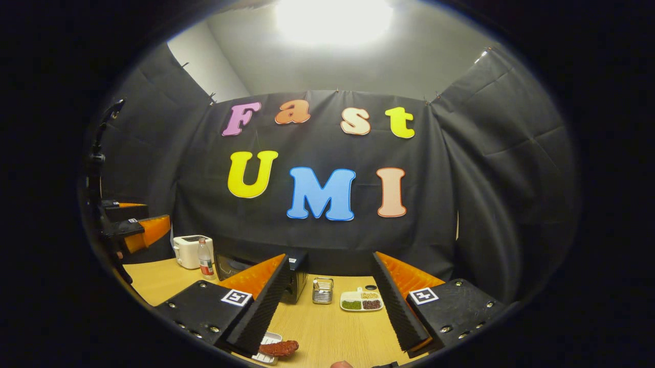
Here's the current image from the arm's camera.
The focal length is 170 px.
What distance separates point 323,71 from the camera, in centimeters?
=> 167.0 centimeters.
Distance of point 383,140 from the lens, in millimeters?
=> 891 millimeters.
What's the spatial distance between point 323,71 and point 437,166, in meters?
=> 1.967 meters.
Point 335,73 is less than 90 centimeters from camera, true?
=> No.
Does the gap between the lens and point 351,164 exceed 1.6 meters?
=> No.
